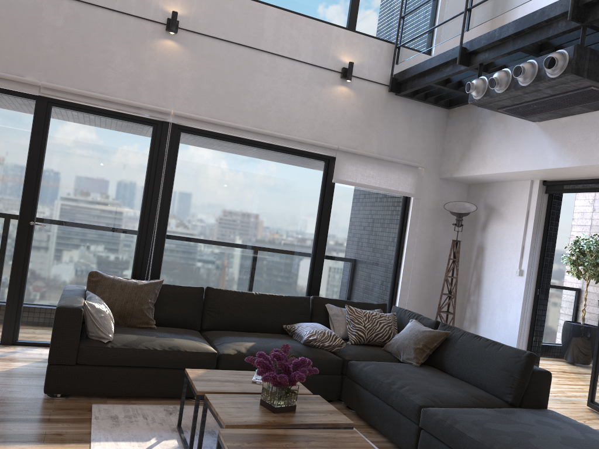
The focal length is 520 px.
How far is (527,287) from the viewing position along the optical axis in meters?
4.83

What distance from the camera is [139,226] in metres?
4.56

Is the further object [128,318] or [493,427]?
[128,318]

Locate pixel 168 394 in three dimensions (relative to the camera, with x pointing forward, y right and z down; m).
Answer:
(3.45, -0.87, 1.08)

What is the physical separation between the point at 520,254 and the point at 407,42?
232cm

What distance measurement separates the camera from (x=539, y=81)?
11.5ft

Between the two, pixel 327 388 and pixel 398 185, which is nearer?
pixel 327 388

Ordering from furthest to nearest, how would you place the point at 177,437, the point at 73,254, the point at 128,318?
1. the point at 73,254
2. the point at 128,318
3. the point at 177,437

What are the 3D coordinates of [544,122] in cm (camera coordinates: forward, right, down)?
(434, 205, -92)

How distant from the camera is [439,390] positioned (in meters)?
3.28

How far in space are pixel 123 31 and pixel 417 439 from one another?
12.7 feet

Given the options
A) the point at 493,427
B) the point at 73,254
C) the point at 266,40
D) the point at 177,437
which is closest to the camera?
the point at 493,427

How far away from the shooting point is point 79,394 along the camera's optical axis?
326 centimetres

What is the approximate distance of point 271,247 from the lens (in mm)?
5038

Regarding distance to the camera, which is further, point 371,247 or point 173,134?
point 371,247

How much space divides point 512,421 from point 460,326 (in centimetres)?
278

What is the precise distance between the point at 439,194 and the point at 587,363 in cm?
368

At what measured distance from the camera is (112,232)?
4.51 metres

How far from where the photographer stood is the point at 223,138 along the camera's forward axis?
4.80 m

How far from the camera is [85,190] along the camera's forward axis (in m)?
4.41

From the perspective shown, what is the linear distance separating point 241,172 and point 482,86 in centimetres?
223

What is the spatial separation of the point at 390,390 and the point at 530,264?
2.29m

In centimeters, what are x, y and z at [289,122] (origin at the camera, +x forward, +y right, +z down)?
(495, -10, -105)
